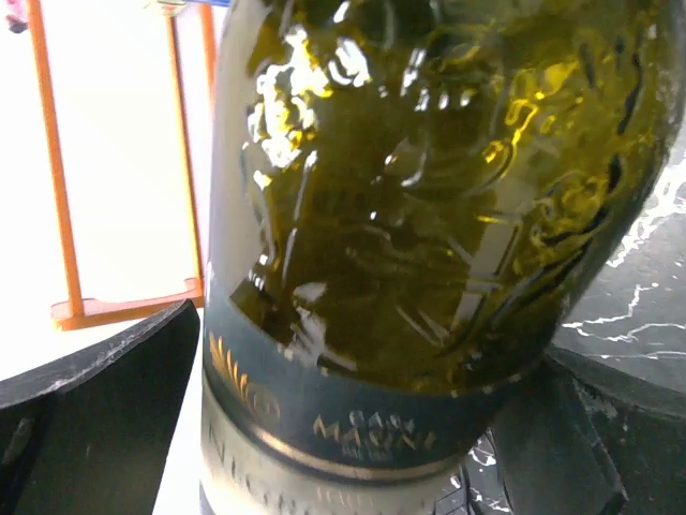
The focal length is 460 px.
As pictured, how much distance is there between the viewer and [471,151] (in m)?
0.06

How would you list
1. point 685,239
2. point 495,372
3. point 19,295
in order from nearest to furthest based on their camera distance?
point 495,372 < point 685,239 < point 19,295

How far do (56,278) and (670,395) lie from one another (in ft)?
1.96

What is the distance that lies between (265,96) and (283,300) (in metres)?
0.03

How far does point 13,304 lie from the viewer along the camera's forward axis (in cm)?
50.9

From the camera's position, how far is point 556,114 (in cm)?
6.1

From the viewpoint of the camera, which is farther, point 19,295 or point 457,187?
point 19,295

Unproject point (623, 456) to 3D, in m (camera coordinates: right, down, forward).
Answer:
(0.043, 0.031, 0.071)

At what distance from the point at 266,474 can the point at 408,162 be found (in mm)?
71

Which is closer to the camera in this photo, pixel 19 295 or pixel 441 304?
pixel 441 304

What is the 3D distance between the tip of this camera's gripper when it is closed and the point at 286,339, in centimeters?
7.2

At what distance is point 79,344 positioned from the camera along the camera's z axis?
0.54 metres

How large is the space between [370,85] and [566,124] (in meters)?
0.03

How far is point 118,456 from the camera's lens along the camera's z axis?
98mm

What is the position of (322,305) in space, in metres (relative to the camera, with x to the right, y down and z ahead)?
(-0.003, 0.008, 0.073)

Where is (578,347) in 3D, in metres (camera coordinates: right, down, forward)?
(0.163, 0.062, 0.321)

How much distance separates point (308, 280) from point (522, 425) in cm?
7.0

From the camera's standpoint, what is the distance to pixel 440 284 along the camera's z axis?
70mm

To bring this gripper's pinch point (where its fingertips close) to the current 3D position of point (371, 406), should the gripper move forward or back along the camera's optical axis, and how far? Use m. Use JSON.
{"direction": "back", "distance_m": 0.071}

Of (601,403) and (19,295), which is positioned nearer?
(601,403)

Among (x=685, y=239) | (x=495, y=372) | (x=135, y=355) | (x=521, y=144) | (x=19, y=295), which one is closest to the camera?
(x=521, y=144)

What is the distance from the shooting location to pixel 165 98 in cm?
53.1

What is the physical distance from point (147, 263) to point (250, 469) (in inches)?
20.08

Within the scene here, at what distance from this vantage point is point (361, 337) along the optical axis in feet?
0.24

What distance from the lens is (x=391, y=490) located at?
9.2 centimetres

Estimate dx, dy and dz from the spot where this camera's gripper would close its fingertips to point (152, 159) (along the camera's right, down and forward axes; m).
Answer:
(-0.220, -0.134, 0.393)

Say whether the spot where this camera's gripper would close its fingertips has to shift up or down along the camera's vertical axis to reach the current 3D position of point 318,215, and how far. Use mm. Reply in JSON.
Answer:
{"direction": "up", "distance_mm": 25}
